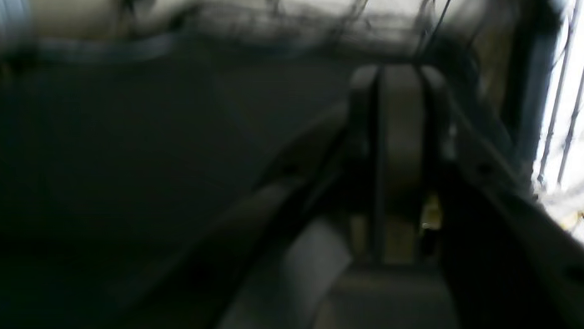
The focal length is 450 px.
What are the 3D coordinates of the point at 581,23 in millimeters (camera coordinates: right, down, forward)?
(396, -193, 543)

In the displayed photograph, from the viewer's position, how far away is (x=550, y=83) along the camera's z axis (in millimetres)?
594

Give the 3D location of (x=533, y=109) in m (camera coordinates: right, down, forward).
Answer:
(0.361, -0.081, 0.621)

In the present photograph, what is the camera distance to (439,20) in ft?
2.042

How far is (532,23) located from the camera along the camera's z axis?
1.916ft

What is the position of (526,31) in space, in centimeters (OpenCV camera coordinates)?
(33.6, -19.2, 59.1)

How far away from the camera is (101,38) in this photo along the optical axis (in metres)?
0.767

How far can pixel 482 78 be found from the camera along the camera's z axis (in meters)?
0.642

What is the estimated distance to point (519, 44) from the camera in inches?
23.69

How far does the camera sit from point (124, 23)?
0.744 m

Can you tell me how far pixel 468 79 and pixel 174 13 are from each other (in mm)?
454

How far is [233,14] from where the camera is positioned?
0.692 metres

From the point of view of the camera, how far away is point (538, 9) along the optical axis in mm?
571
